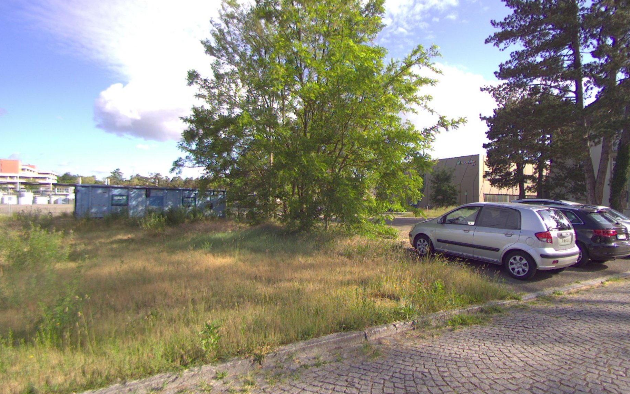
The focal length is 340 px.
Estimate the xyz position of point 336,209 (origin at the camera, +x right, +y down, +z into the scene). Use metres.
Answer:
(0.56, 0.31, 8.77)

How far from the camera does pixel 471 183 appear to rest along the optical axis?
6242 cm

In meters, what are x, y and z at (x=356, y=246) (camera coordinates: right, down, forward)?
(1.07, 1.19, 8.61)

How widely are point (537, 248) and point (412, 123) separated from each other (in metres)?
7.45

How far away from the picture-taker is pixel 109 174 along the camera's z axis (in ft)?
55.5

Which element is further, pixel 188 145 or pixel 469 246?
pixel 188 145

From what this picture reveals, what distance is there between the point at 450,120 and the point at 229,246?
768cm

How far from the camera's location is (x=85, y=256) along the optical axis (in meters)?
7.73

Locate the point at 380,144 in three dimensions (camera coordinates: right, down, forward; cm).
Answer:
(179, -137, 918)

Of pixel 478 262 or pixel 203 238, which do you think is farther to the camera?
pixel 203 238

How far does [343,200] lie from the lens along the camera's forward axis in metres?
8.67

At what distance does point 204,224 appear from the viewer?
1289 cm

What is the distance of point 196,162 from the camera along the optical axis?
13033 mm

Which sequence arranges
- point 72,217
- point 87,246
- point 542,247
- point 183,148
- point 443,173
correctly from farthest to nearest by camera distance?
point 443,173
point 183,148
point 72,217
point 87,246
point 542,247

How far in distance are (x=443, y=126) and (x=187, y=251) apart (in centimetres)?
840

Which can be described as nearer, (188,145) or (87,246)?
(87,246)

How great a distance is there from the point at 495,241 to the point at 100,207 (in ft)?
51.4

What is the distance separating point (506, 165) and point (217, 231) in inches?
1988

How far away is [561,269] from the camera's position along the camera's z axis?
7363 mm

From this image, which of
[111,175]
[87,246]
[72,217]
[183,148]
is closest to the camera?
[87,246]

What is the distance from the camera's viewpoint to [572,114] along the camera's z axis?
1929 cm

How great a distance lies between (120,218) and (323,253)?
10362 millimetres

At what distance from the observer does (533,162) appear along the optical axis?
1756 inches
